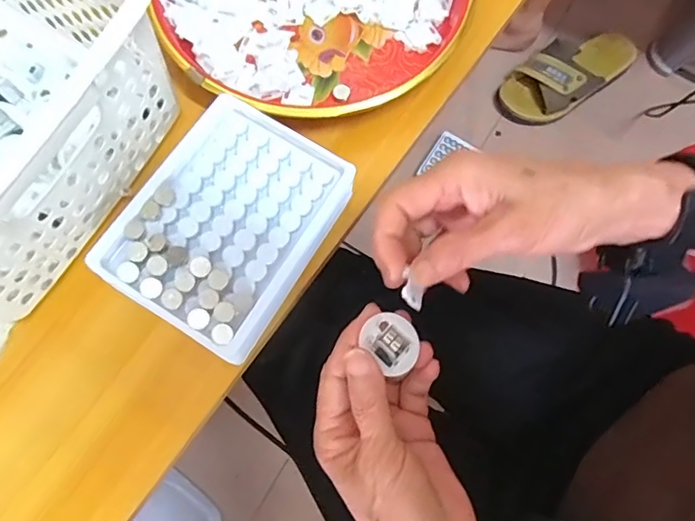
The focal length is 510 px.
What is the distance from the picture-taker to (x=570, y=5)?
1039mm

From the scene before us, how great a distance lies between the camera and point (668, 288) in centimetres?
29.0

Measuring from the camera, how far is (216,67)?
0.338m

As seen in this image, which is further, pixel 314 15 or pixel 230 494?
pixel 230 494

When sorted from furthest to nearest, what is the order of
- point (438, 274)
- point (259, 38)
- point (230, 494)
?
point (230, 494), point (259, 38), point (438, 274)

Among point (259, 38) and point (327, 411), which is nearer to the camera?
point (327, 411)

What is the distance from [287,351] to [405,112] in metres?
0.279

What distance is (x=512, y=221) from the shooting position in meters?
0.244

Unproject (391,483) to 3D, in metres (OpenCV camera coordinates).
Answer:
(0.021, 0.105, 0.238)

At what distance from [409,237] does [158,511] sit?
0.616m

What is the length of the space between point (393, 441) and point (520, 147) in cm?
74.6

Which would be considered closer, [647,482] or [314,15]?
[647,482]

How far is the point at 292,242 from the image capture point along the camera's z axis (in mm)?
292

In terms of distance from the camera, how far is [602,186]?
244mm

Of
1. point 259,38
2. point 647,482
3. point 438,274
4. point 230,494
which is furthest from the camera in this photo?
point 230,494

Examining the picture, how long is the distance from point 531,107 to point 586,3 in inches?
13.28

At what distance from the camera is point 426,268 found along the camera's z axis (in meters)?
0.259

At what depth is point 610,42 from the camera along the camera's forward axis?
91.1 centimetres

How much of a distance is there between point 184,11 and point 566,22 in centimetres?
97.1

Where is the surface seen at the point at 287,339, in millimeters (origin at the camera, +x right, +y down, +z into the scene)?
(-62, 81, 521)

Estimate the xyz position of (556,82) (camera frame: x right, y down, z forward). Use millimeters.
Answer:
(356, -304, 867)

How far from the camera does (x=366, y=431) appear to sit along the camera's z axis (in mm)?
245

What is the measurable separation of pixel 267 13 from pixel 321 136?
10.2 centimetres
